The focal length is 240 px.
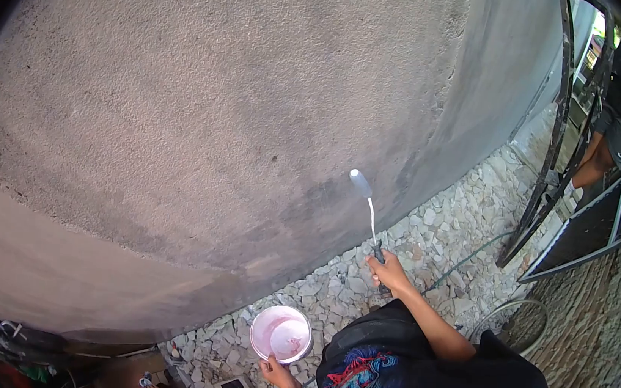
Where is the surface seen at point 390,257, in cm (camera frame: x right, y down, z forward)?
(18.2, 14.4, 49.6)

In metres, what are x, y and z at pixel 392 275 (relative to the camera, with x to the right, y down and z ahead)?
(0.174, 0.170, 0.454)

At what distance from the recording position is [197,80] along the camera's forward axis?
0.860 ft

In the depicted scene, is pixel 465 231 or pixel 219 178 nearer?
pixel 219 178

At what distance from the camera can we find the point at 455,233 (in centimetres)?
148.4

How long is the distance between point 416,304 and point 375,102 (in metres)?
0.44

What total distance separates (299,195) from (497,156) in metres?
2.06

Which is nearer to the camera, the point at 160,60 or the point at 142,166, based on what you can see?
the point at 160,60

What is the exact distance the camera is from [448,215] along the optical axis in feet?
5.03

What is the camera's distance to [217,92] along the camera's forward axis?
0.29 meters

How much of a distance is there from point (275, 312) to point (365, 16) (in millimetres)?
723

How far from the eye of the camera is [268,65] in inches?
11.83

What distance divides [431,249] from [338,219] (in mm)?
943

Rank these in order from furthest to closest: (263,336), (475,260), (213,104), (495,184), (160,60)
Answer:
(495,184) > (475,260) > (263,336) > (213,104) > (160,60)

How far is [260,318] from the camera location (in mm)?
584

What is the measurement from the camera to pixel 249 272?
919 mm

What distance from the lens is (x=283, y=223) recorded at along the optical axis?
72.6cm

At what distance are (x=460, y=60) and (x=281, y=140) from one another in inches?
20.74

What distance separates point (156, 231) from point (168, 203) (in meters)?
0.10

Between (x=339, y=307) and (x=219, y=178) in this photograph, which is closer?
(x=219, y=178)

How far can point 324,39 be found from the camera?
301mm

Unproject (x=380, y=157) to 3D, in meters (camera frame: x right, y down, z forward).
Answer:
(0.212, -0.114, 0.689)

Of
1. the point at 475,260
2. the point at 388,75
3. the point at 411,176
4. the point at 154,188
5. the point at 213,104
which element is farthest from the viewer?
the point at 475,260
